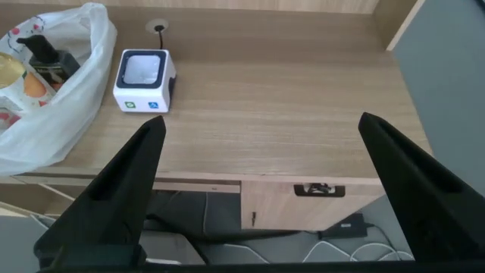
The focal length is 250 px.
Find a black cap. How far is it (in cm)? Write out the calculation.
Location: (46, 54)
Edges: (33, 55), (46, 40)
Apparent size = sqrt((46 - 33)^2 + (55 - 40)^2) = 20 px
Physical size: about 3.4 cm
Depth = focal length * physical size / apparent size = 250 * 3.4 / 20 = 42.5 cm
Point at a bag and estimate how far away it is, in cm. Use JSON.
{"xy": [39, 139], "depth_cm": 39.4}
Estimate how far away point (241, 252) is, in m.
1.027
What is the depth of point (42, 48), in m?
0.417
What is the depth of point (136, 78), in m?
0.470
